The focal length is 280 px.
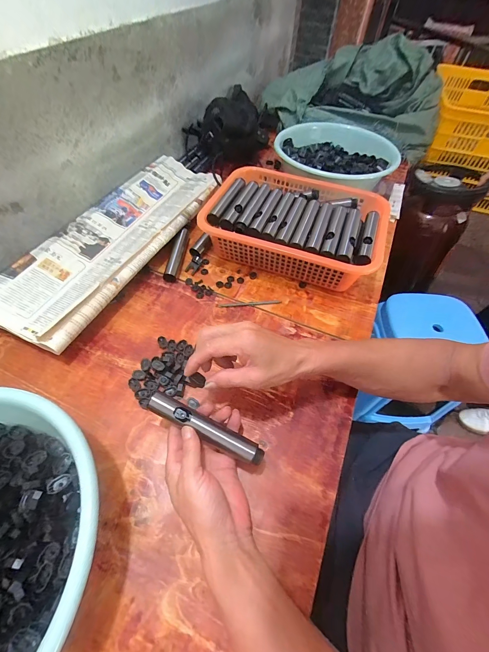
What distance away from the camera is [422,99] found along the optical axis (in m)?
0.858

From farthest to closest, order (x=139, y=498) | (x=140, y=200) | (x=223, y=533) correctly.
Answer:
(x=140, y=200), (x=139, y=498), (x=223, y=533)

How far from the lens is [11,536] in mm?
275

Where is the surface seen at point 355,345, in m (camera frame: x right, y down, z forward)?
(0.149, 0.027, 0.370)

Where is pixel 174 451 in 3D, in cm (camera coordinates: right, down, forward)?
(-8.2, 14.7, 32.2)

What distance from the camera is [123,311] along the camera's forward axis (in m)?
0.502

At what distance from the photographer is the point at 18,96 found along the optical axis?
1.309ft

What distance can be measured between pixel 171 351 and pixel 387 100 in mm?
1043

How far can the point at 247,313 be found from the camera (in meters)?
0.516

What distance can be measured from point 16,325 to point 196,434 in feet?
1.114

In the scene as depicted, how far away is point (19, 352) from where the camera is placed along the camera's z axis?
1.453 feet

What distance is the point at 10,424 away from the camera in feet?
1.079

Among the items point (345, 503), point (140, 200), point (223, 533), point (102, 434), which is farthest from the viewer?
point (140, 200)

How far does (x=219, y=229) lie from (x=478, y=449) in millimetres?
489

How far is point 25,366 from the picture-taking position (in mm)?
430

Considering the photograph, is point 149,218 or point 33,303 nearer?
point 33,303

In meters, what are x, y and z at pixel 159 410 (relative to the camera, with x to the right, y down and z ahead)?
(-0.103, 0.102, 0.337)

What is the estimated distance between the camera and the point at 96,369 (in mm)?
432

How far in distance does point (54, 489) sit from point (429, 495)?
0.441 meters

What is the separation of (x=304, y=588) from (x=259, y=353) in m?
0.249

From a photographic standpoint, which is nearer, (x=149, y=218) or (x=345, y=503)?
(x=345, y=503)

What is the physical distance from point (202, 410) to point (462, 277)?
1.443 meters

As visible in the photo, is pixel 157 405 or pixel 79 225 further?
pixel 79 225
